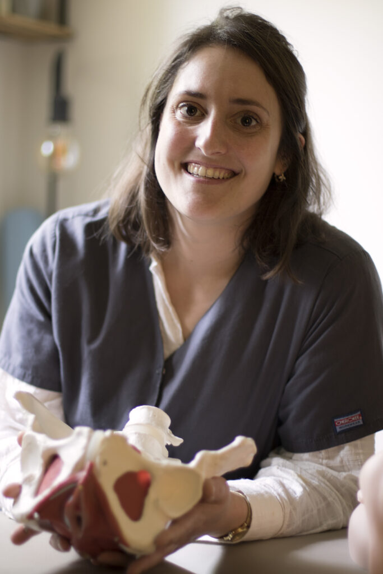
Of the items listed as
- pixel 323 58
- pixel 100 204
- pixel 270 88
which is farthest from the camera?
pixel 323 58

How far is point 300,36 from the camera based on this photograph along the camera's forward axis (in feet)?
6.37

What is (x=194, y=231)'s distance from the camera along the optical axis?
1.26m

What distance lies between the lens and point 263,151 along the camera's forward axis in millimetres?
1179

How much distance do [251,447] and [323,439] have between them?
390 millimetres

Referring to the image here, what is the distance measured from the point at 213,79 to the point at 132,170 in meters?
0.31

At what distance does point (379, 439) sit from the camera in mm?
1859

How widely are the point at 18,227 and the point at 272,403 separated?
153 cm

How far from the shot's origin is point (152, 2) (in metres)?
2.25

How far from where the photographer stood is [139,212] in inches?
53.1

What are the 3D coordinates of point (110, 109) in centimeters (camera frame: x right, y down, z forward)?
(-29, -62, 239)

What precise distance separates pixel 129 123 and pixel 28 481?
70.4 inches

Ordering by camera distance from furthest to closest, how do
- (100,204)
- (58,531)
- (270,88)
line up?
(100,204)
(270,88)
(58,531)

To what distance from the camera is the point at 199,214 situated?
1155 mm

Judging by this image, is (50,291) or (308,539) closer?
(308,539)

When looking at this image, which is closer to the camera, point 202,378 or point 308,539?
point 308,539

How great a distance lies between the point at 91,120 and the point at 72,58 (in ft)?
0.79

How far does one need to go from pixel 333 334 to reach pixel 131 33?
1.56 meters

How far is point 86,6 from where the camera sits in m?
2.42

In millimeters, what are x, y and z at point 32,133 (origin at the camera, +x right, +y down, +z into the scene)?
(-605, -582, 2590)

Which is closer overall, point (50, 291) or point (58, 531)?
point (58, 531)

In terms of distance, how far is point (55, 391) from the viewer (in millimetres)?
1252

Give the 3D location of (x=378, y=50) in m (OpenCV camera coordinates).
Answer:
(0.50, -0.63, 1.82)
